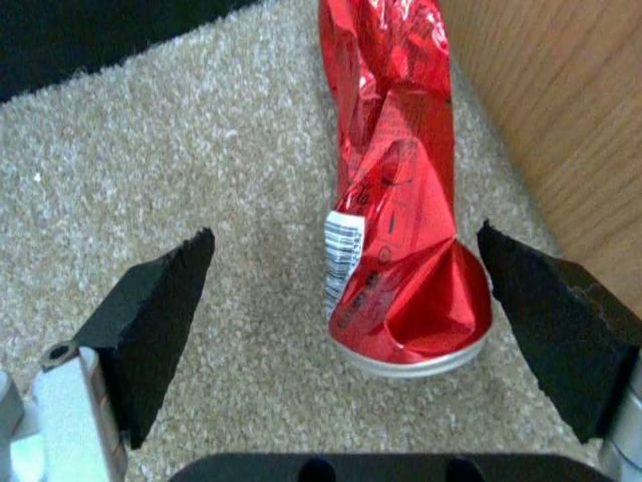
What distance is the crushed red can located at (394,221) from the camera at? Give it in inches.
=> roughly 4.4 inches
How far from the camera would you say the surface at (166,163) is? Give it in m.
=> roughly 0.169 meters
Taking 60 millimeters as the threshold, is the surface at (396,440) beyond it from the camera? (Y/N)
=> Y
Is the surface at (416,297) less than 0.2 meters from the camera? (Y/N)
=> Y
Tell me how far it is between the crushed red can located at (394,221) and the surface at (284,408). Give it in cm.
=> roughly 7.5 centimeters
